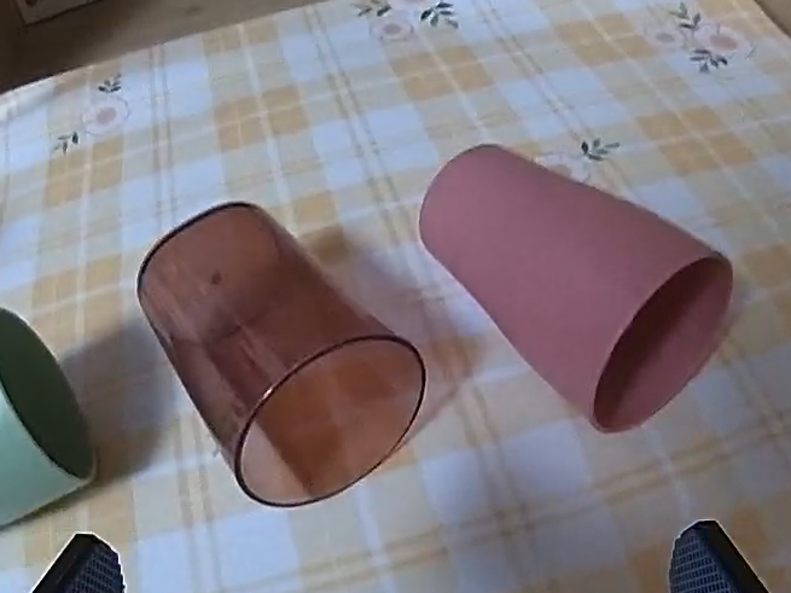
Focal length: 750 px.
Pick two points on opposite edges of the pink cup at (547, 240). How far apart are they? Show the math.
Actual size ≈ 12.2 cm
Edge pixels: (456, 157), (695, 374)
Size in pixels = √((695 - 456)² + (374 - 157)²) = 323 px
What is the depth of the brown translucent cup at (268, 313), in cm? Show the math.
Actual size ≈ 11.0 cm
Edge pixels: (209, 210), (363, 477)
Size in pixels = √((363 - 209)² + (477 - 210)²) = 308 px
Distance = focal length · actual size / size in pixels = 750 · 11.0 / 308 = 26.8 cm
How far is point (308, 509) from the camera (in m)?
0.258
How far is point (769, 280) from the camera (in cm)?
29.4
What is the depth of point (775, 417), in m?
0.255
